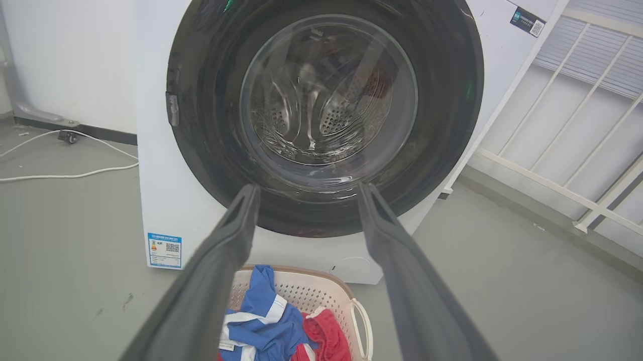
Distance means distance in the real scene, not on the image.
The vector from the spot at pixel column 100, row 335 to the spot at pixel column 507, row 329 has a length of 107 cm.
The scene depth at the spot at pixel column 508, row 158 is 169 cm.
The spot at pixel column 57, row 292 lies at roughly 49 cm from the camera.
The scene depth at the spot at pixel column 128, row 306 is 51 cm.
The straight-line distance between the spot at pixel column 57, row 292 and the spot at pixel column 117, row 340 is 18 cm.
